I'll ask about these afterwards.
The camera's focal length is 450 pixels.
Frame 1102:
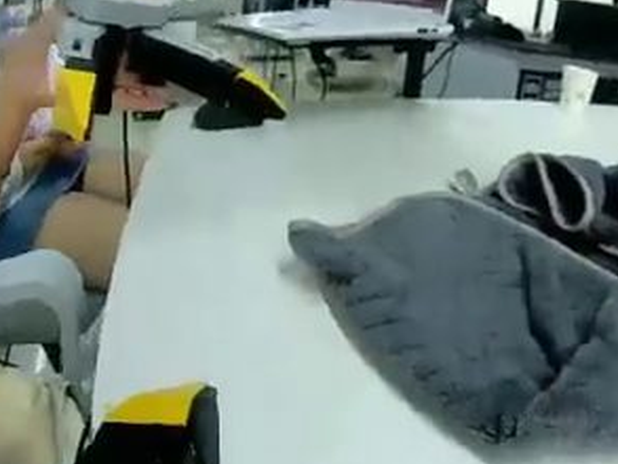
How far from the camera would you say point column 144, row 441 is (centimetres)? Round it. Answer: 9 centimetres
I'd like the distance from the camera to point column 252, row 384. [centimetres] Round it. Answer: 20 centimetres
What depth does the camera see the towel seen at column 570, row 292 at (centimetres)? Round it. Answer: 22 centimetres
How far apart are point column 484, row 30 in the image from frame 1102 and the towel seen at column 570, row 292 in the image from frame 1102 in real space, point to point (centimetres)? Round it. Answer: 272 centimetres
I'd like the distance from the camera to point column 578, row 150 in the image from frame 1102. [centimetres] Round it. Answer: 50 centimetres
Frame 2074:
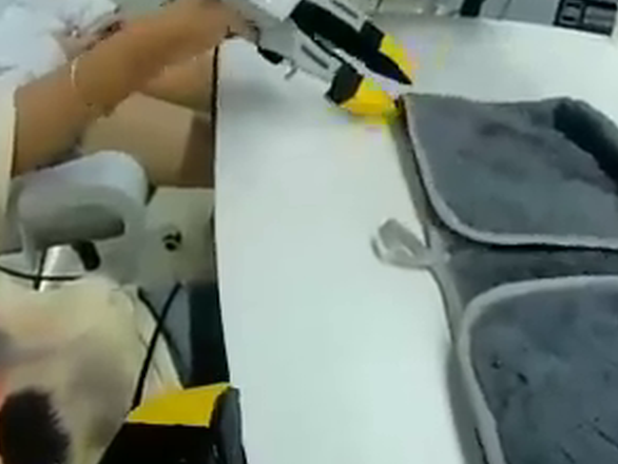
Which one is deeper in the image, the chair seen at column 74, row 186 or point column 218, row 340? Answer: the chair seen at column 74, row 186
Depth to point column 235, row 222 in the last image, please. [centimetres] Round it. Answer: 27 centimetres
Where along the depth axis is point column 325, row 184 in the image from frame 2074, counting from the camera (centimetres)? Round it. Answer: 30 centimetres
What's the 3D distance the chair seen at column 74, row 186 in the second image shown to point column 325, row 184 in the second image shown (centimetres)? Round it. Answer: 30 centimetres
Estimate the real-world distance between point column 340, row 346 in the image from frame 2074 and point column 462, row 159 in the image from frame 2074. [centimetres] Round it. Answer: 17 centimetres
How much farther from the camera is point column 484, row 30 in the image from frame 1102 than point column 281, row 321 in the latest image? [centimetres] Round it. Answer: 221 centimetres
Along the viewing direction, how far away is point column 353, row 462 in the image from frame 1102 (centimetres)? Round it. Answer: 16 centimetres
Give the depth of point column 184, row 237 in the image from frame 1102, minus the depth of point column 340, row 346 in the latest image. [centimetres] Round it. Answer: 12 centimetres
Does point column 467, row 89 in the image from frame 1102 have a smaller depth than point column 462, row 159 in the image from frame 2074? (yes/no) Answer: no
